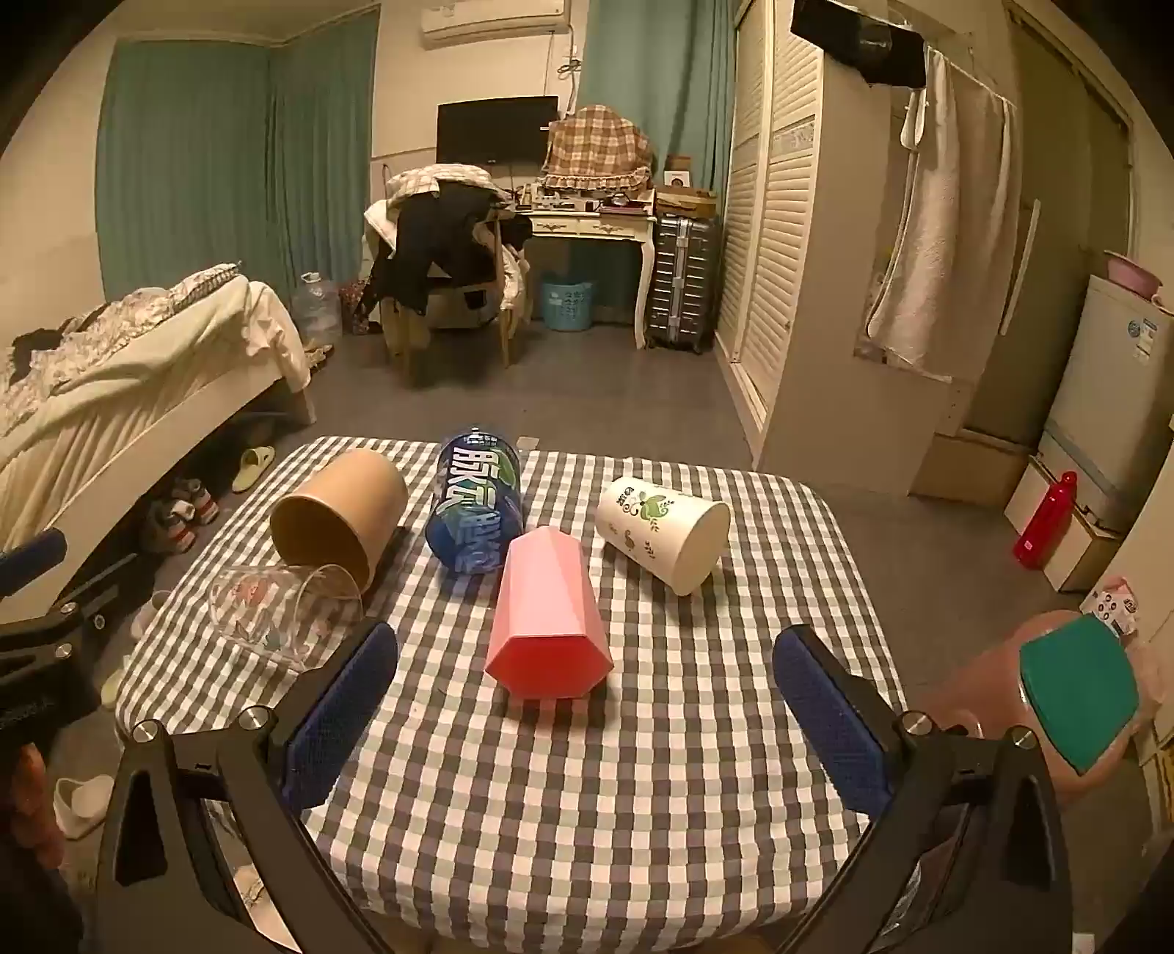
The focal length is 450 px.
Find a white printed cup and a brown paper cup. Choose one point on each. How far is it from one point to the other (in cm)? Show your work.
White printed cup: at (679, 534), depth ≈ 28.3 cm
Brown paper cup: at (344, 514), depth ≈ 25.5 cm
Offset in the image plane ≈ 21.1 cm
Depth offset = 28.3 − 25.5 = 2.8 cm
Distance = √(offset in the image plane² + depth offset²) = √(21.1² + 2.8²) = 21.3 cm
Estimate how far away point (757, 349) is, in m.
1.632
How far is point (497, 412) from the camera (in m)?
1.644
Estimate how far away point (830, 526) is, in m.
0.386
